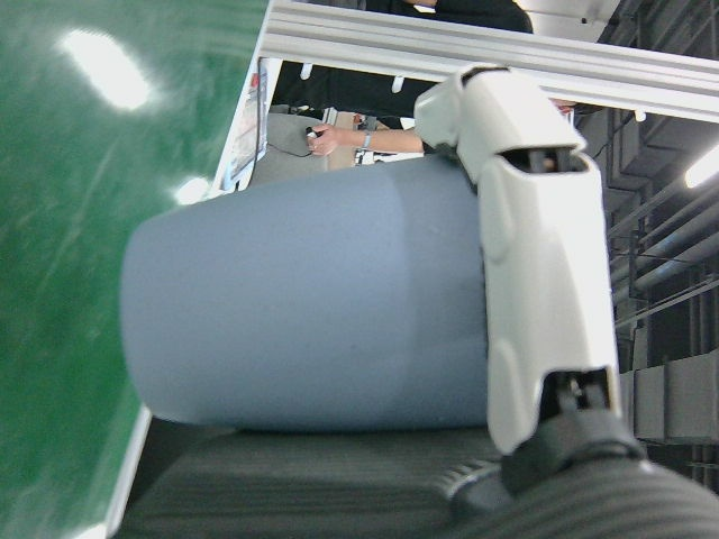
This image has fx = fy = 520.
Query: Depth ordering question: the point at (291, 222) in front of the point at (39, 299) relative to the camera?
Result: Yes
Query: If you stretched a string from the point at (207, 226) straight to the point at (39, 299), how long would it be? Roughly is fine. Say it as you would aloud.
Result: Seventy-five millimetres
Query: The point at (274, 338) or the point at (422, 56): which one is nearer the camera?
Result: The point at (274, 338)
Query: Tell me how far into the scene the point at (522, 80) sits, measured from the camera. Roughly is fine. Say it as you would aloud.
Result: One hundred five millimetres
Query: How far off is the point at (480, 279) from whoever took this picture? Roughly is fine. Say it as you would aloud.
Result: One hundred two millimetres
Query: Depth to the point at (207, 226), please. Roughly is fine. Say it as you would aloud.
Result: One hundred seventeen millimetres
